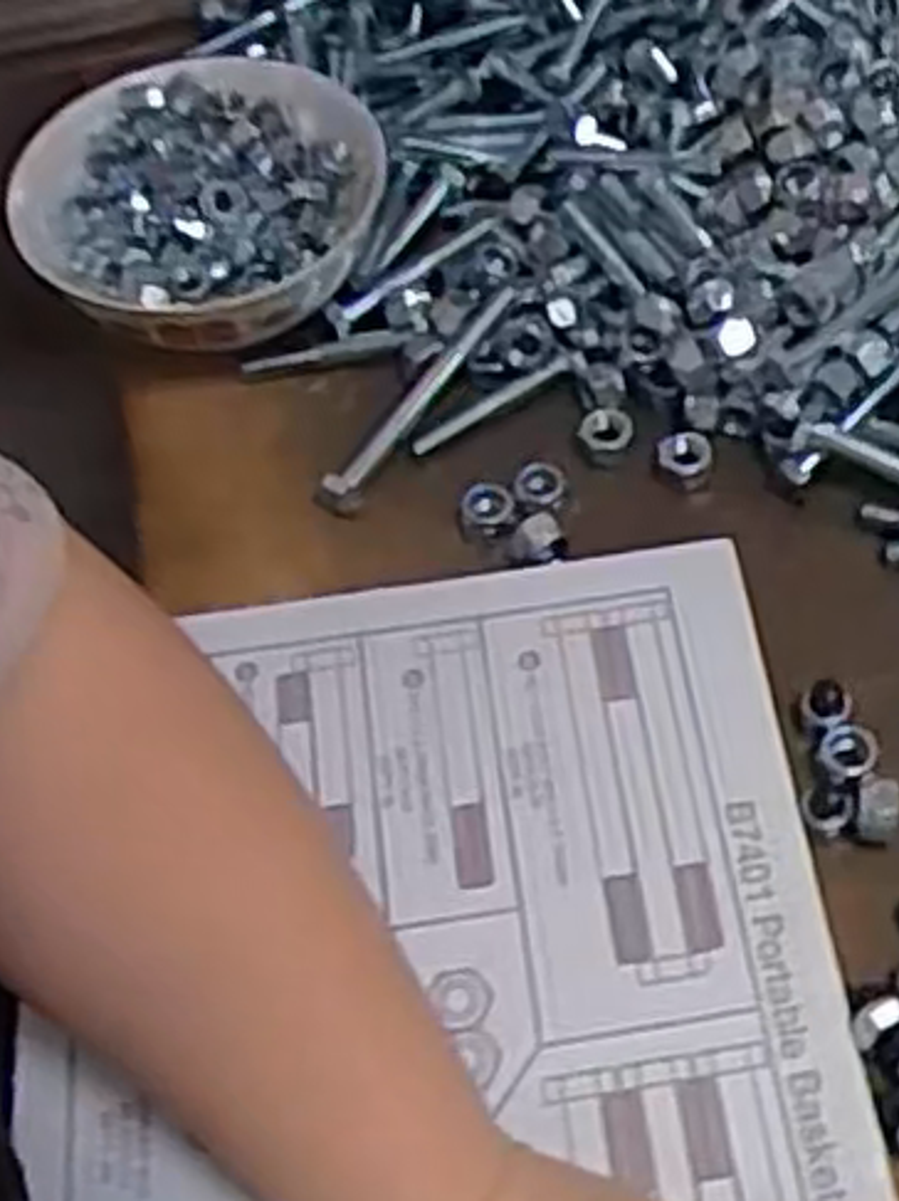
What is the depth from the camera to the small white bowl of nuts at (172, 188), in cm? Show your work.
Edges: (4, 195), (384, 195)
Physical size parallel to the image plane ≈ 14.1 cm
Apparent size = 384 - 4 = 380 px
Focal length ≈ 1630 px
Distance from the camera = focal length · physical size / apparent size = 1630 · 14.1 / 380 = 60.5 cm
